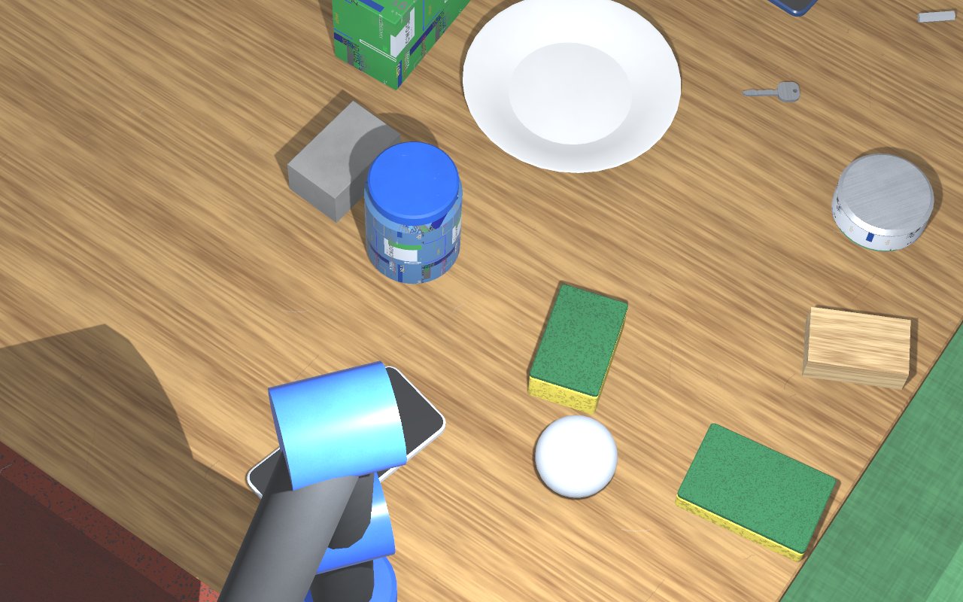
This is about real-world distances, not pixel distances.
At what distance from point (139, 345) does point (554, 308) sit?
35.2 cm

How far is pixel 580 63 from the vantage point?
181.8 centimetres

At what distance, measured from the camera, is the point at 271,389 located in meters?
1.19

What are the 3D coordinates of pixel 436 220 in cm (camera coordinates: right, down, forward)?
(-3.7, -6.6, 162.6)

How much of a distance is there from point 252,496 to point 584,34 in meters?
0.54

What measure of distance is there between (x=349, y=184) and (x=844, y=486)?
0.49 m

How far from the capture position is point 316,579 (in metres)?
1.47

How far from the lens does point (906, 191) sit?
1.73 m

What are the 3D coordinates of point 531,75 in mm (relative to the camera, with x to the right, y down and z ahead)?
(46, -207, 1809)

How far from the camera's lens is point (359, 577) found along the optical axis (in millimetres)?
1463

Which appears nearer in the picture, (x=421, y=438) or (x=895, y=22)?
(x=421, y=438)

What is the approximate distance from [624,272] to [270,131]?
34.5 cm

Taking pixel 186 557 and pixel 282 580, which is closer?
pixel 282 580

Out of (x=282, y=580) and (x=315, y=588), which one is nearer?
(x=282, y=580)

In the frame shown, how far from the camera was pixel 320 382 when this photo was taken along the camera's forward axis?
1.19 meters

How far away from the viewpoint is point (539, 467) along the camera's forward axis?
5.199 ft

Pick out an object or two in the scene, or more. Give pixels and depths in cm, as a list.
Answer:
- ball (576, 456): 156.2 cm
- sponge (755, 491): 159.5 cm

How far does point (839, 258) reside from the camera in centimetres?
173.1
